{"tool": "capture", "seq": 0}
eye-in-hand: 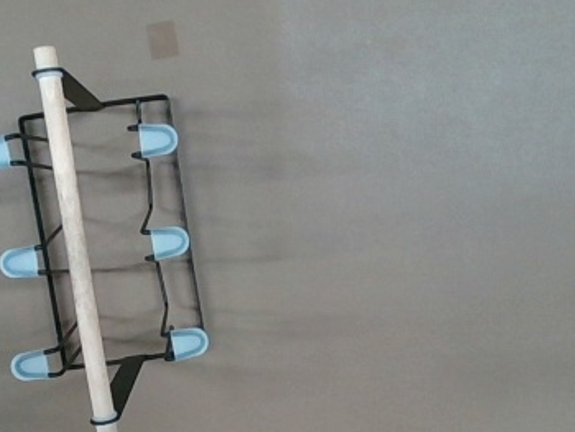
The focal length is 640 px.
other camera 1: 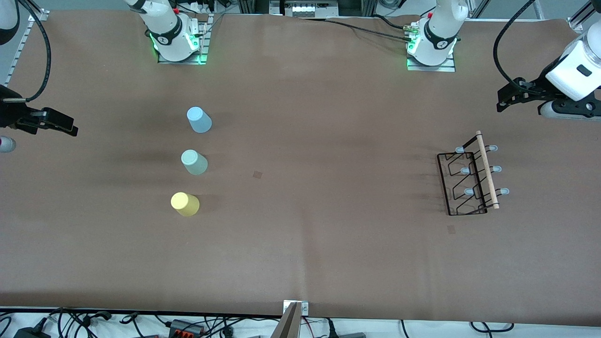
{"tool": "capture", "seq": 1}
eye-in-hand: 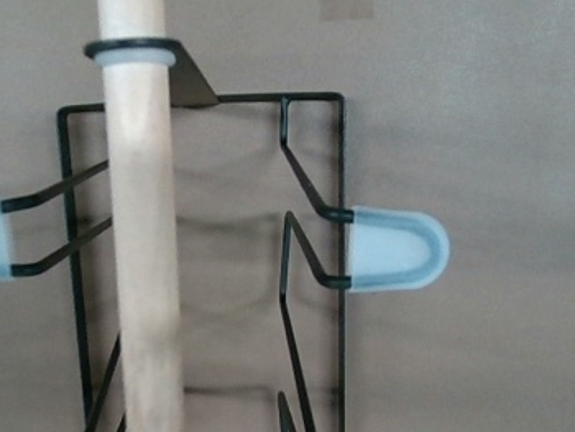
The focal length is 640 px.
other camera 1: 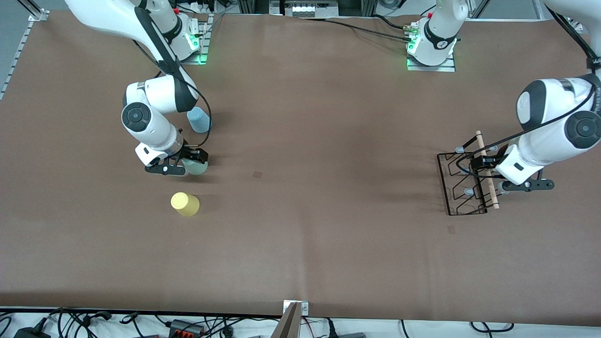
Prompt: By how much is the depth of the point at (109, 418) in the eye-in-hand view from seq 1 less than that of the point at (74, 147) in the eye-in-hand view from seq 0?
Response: 23.5 cm.

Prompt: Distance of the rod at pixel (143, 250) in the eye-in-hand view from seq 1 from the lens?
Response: 12.7 cm.

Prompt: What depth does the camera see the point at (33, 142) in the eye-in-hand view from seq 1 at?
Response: 29.8 cm.

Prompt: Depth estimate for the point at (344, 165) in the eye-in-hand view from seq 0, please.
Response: 57.9 cm.

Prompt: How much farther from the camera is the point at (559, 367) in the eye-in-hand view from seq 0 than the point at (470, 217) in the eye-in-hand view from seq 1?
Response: 29.9 cm.

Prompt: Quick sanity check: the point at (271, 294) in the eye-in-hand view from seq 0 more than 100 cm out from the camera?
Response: No.

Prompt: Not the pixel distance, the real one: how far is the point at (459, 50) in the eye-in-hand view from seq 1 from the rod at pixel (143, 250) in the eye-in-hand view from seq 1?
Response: 22.0 cm.

